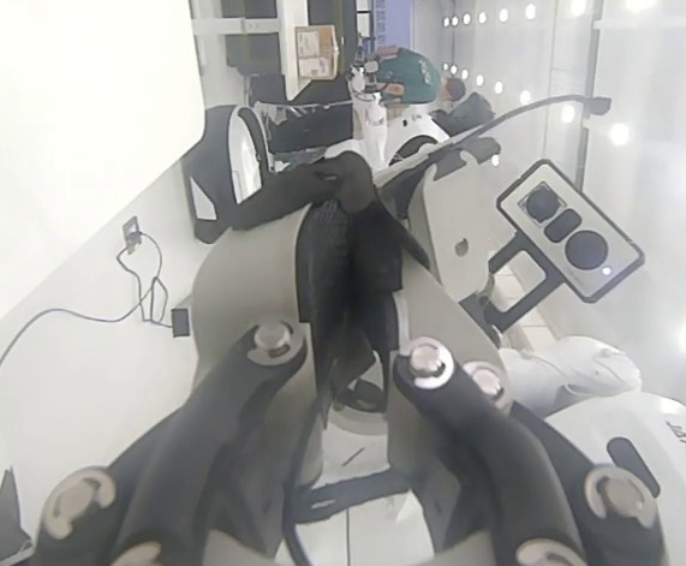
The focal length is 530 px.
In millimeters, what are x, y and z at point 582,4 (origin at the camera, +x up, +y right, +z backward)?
(3086, 2638, -5449)

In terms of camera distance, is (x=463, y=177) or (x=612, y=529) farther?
(x=463, y=177)

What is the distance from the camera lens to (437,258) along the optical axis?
150 mm

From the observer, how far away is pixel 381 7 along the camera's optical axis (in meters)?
5.768

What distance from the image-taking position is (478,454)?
80 mm

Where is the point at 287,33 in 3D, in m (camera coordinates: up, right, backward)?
(1.047, -0.224, -2.115)

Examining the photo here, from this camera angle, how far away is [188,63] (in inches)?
28.92

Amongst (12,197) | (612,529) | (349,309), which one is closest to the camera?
(612,529)

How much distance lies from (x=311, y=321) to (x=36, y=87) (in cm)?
39.6

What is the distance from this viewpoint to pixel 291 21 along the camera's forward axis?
223.1 cm

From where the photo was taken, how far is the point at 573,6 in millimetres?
5552

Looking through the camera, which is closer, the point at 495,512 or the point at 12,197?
the point at 495,512

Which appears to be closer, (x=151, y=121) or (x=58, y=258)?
(x=58, y=258)

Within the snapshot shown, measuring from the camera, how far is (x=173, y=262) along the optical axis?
249.8 cm

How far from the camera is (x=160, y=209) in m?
2.343

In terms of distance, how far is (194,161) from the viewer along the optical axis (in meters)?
2.644

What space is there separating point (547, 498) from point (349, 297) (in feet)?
0.222

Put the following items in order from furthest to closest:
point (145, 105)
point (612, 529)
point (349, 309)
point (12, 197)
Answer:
point (145, 105) → point (12, 197) → point (349, 309) → point (612, 529)

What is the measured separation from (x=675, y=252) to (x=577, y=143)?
173.5cm

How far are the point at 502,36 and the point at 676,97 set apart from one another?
2.458 m

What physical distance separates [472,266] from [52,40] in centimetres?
41.7

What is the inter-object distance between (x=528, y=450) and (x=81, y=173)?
0.471 metres

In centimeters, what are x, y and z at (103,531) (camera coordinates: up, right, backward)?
(-3.2, -3.2, -7.7)
